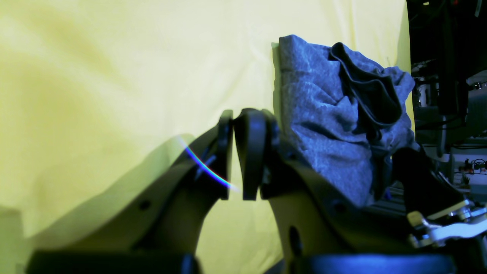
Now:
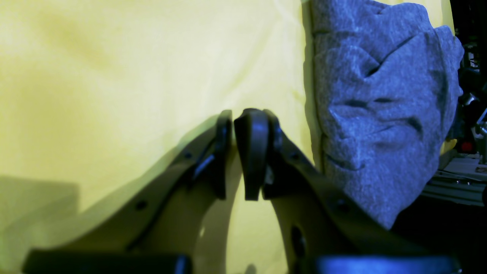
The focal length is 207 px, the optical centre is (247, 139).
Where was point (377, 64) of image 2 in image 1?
[328, 96]
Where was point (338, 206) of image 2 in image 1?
on the gripper
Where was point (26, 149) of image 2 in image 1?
[68, 147]
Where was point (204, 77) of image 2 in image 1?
[198, 100]
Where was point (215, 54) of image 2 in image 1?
[207, 84]
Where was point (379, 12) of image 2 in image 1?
[330, 57]
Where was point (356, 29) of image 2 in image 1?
[310, 70]
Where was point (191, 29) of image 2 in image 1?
[191, 65]
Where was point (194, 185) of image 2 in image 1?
on the gripper
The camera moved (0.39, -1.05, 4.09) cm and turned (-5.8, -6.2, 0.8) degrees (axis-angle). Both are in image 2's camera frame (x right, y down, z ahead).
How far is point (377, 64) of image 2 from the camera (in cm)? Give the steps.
Match in image 1: (328, 96)
Lens distortion: small
Without the rotation = (328, 96) rotated by (5.8, 6.2, -0.8) degrees = (357, 69)
Disparity in x = 357 - 377 = -20 px
Pixels from centre = 357 - 247 = 110 px
Depth = (focal length * move right - pixels from centre * move ahead) / disparity = (207 * 0.39 - 110 * 4.09) / (-20) = (80.73 - 449.9) / (-20) = -369.17 / (-20) = 18.5 cm
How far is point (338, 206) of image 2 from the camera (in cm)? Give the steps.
Match in image 1: it moves with the camera, so can't triangulate
Depth ~ 6.2 cm
